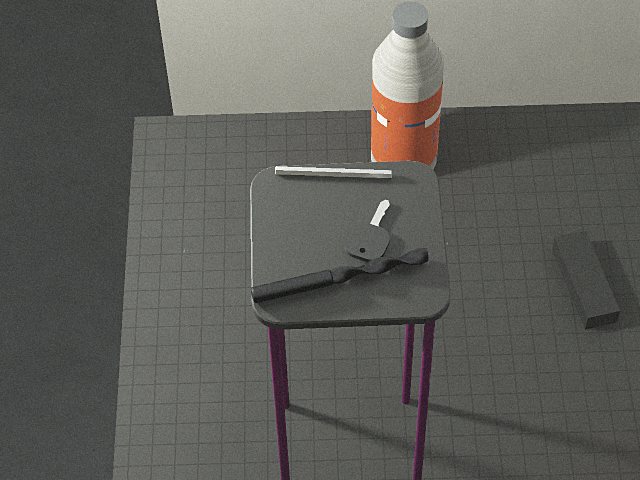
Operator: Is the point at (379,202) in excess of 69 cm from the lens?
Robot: Yep
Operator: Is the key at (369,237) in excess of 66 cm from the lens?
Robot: Yep
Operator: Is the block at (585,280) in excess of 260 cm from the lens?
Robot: Nope
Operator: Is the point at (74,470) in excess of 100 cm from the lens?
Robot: Yep
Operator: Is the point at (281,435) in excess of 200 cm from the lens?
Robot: Nope
